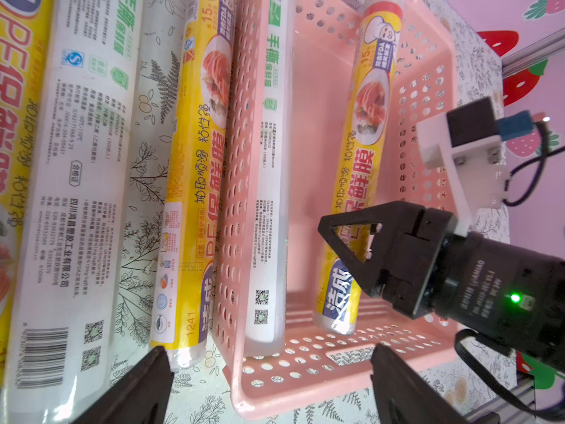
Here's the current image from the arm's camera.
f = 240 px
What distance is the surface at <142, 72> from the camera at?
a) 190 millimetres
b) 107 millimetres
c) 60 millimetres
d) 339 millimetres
a)
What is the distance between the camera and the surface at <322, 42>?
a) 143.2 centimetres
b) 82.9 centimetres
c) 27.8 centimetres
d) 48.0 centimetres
c)
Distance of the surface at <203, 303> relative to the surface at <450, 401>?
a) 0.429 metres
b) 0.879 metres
a)
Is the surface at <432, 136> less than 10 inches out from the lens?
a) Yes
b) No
a)
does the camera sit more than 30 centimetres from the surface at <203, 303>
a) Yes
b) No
b)
